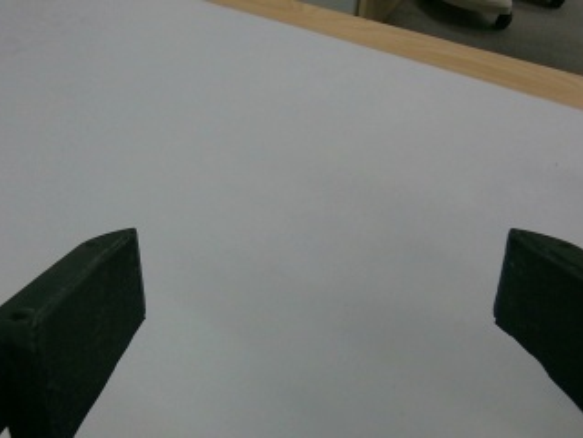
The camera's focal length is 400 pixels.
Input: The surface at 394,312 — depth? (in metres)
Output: Around 0.200 m.
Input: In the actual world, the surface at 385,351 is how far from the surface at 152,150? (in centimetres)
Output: Around 19.6 cm.
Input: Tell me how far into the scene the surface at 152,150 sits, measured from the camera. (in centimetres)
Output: Around 27.0 cm.
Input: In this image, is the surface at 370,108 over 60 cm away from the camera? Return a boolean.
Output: False
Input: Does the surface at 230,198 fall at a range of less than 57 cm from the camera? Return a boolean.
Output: True
